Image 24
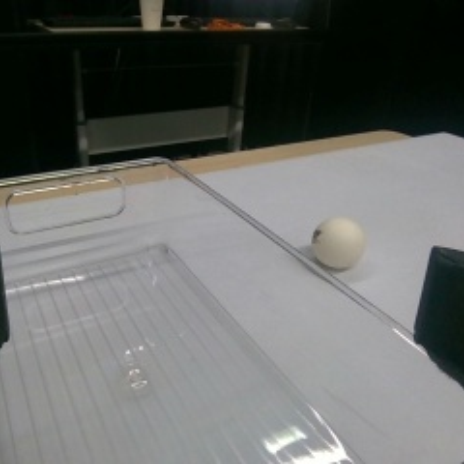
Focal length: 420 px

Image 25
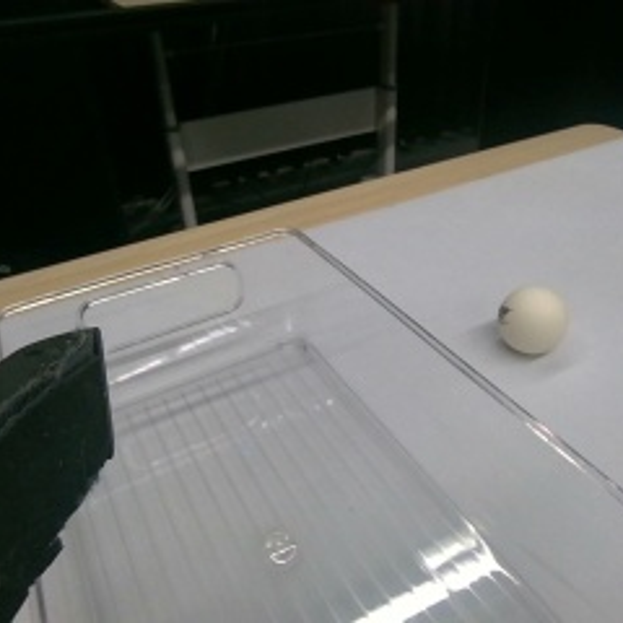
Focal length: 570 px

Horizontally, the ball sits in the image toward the right.
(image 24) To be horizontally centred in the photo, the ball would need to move left.
